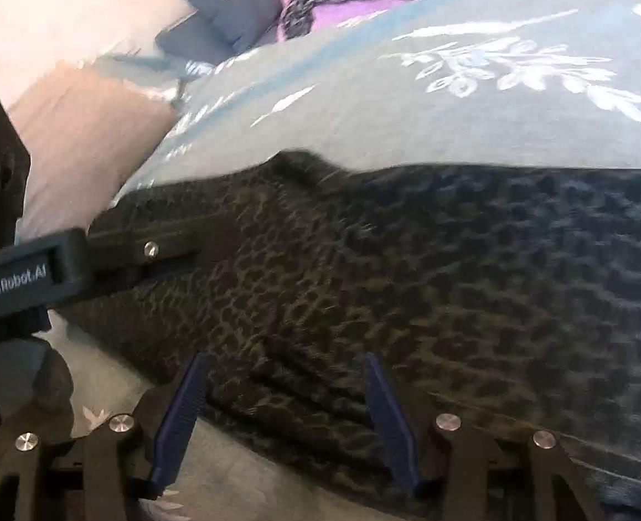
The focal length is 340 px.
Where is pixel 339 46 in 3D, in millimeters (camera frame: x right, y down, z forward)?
(42, -366, 502)

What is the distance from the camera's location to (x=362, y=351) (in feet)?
0.467

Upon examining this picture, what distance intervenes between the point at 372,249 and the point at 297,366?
2.74 inches

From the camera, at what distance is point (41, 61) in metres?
0.708

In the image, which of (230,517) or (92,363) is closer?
(230,517)

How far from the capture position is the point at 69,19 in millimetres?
744

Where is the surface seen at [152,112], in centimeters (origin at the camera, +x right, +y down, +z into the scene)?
(-36.6, -33.7, 64.4)

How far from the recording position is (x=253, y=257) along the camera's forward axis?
0.221 meters

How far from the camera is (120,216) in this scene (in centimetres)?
35.0

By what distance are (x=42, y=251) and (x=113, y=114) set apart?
69.9cm

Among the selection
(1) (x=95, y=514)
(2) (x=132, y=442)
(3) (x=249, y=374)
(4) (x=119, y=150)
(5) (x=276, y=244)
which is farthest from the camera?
(4) (x=119, y=150)

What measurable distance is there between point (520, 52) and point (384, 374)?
15.76 inches

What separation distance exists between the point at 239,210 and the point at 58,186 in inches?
19.25

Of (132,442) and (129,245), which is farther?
(129,245)

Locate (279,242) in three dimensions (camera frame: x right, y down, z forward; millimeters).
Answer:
(-27, -12, 219)

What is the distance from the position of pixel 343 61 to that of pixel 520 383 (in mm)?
520

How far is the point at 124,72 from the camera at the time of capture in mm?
735

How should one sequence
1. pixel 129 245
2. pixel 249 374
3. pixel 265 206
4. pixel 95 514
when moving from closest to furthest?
pixel 95 514
pixel 129 245
pixel 249 374
pixel 265 206

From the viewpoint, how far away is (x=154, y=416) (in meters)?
0.077

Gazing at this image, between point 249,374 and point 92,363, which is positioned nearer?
point 249,374

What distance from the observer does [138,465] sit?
0.194ft

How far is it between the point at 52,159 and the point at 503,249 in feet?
2.380

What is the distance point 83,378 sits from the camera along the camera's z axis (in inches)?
8.76
